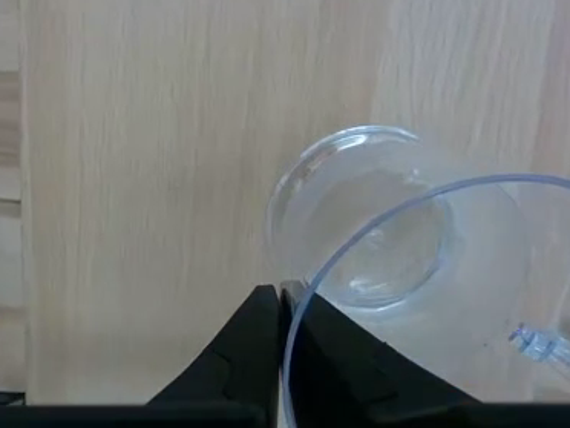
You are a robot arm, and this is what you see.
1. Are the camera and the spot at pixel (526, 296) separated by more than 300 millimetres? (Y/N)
N
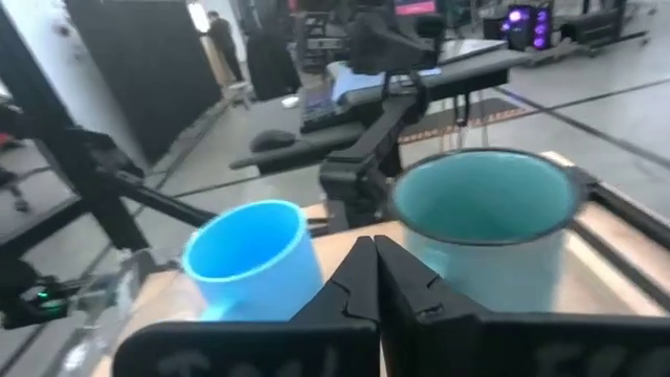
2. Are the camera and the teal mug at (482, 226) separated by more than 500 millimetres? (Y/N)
N
